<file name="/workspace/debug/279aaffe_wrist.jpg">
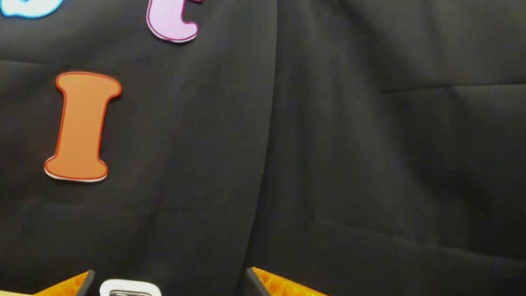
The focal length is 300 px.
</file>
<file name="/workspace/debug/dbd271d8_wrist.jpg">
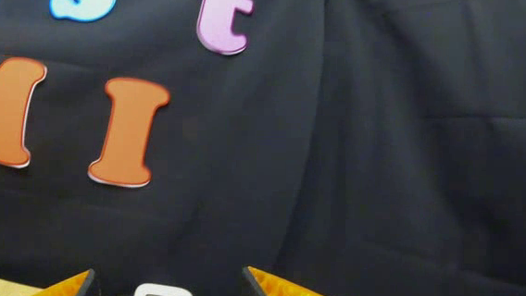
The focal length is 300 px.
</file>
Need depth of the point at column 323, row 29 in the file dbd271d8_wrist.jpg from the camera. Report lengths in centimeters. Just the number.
95.2
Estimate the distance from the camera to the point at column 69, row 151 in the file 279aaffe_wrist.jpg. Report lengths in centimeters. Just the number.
56.8
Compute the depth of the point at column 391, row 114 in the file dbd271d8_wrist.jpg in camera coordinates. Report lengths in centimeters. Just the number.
74.7
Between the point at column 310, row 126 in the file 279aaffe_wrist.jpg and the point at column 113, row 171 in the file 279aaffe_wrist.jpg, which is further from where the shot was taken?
point at column 310, row 126 in the file 279aaffe_wrist.jpg
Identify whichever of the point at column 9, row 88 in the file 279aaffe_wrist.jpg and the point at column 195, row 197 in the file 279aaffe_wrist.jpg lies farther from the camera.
point at column 195, row 197 in the file 279aaffe_wrist.jpg
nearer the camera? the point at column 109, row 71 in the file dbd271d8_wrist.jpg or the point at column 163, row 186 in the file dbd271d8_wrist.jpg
point at column 109, row 71 in the file dbd271d8_wrist.jpg
